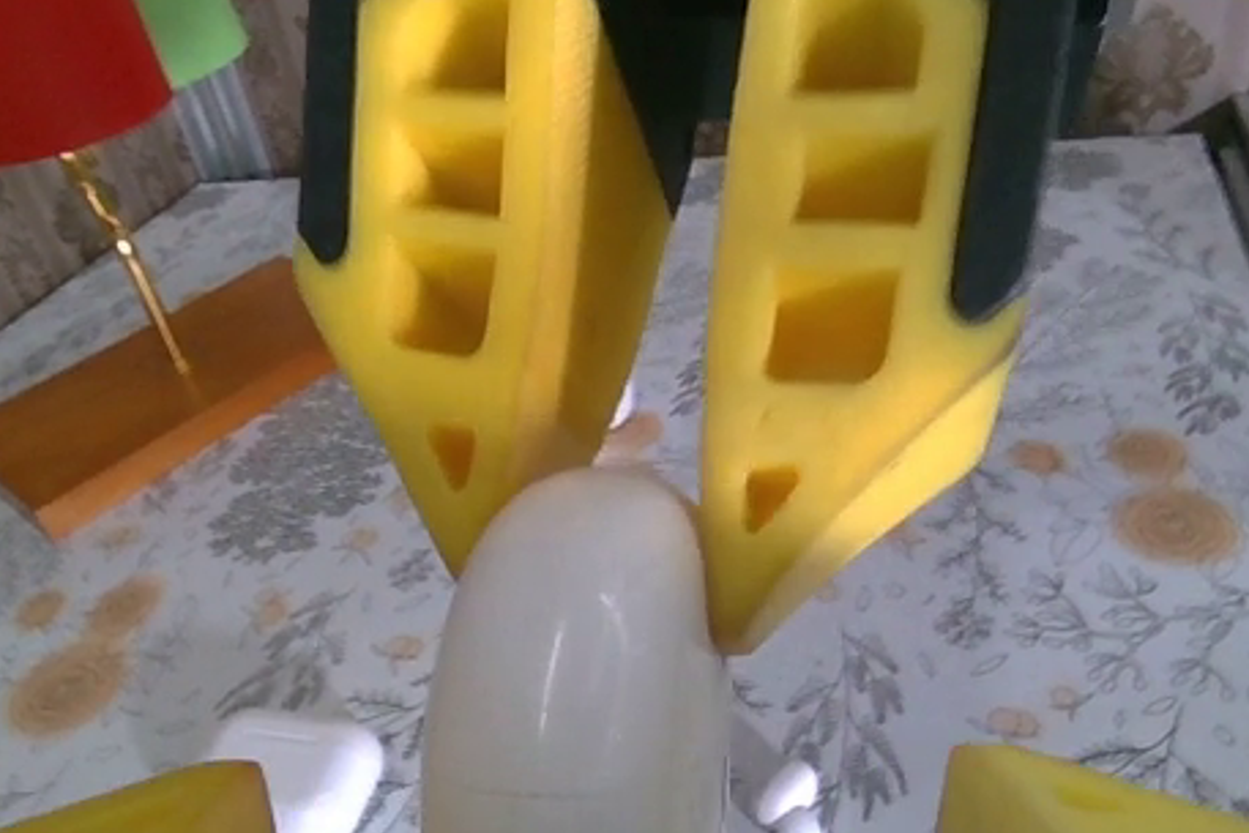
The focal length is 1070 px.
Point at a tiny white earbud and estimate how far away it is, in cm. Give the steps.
Position in the image: (791, 787)
Opposite edges: (756, 807), (816, 775)
Size in pixels = sqrt((816 - 756)^2 + (807 - 775)^2) = 68 px
Actual size ≈ 1.9 cm
Distance = focal length * actual size / size in pixels = 1070 * 1.9 / 68 = 29.9 cm
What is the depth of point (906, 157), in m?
0.088
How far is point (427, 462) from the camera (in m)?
0.102
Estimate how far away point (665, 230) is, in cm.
14.3
